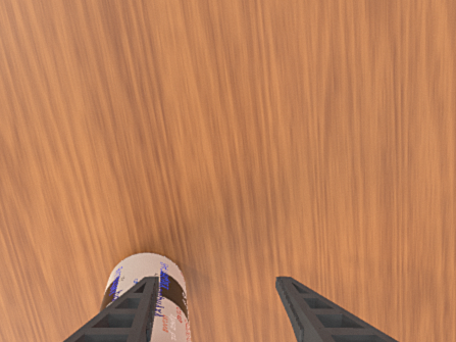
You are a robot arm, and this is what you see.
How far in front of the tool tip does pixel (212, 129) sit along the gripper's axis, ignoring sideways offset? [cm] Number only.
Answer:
10.7
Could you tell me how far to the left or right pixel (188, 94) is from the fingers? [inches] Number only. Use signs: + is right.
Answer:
-0.5
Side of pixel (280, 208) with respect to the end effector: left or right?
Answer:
right
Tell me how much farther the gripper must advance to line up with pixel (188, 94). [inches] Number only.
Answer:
4.2
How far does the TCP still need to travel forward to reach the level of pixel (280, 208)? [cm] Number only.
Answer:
11.0
